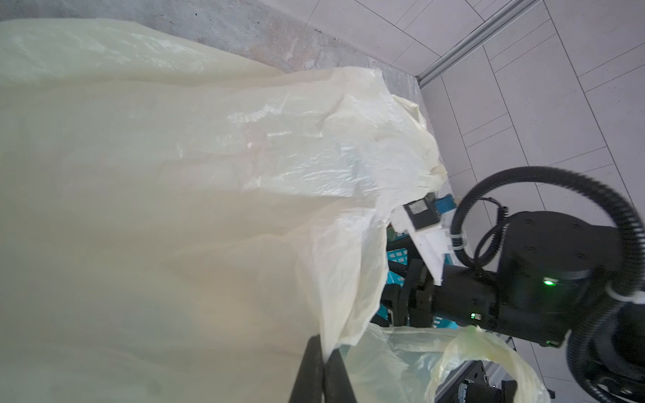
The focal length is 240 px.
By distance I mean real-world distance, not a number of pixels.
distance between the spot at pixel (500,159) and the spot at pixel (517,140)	57 millimetres
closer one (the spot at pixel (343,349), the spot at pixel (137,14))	the spot at pixel (343,349)
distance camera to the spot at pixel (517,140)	657 millimetres
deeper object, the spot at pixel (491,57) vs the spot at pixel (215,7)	the spot at pixel (491,57)
